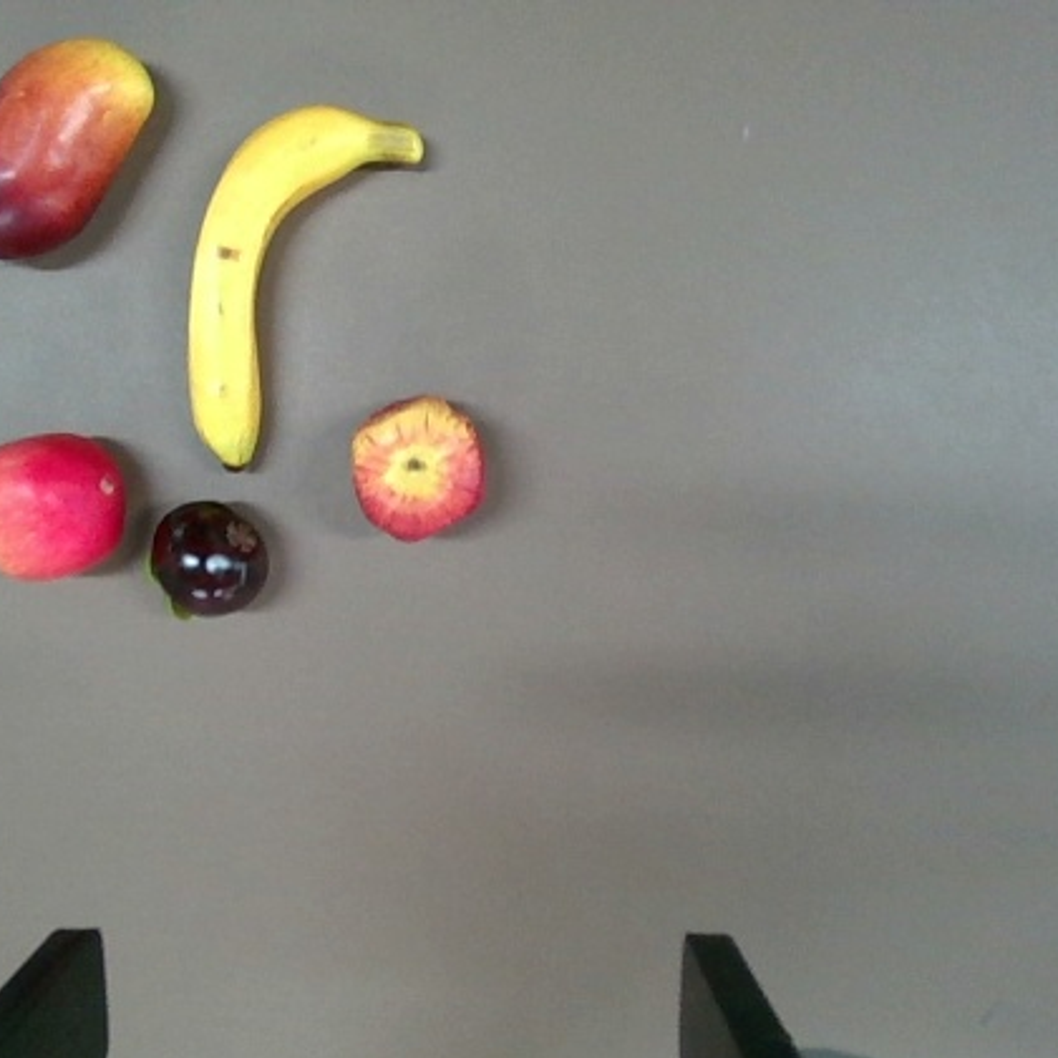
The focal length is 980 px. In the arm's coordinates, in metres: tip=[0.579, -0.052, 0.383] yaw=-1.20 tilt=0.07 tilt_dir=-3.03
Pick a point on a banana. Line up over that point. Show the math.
Banana: pixel (313, 144)
Going straight down, the gripper lands at: (448, 617)
Offset right in the picture ≈ -0.058 m
Offset up in the picture ≈ 0.239 m
Picture right, in the arm's axes = (cos(yaw), sin(yaw)) = (cos(-1.20), sin(-1.20)) = (0.362, -0.932)
Picture up, in the arm's axes = (-sin(yaw), cos(yaw)) = (0.932, 0.362)
Move = offset right × picture right + offset up × picture up = -0.058 × (0.362, -0.932) + 0.239 × (0.932, 0.362) = (0.202, 0.141) m
New position = tip + move = (0.579, -0.052) + (0.202, 0.141) = (0.781, 0.089) m
Distance to move = √(0.202² + 0.141²) = 0.246 m
Lined up before the move (within 0.02 m)? 0.246 ≥ 0.02, so no
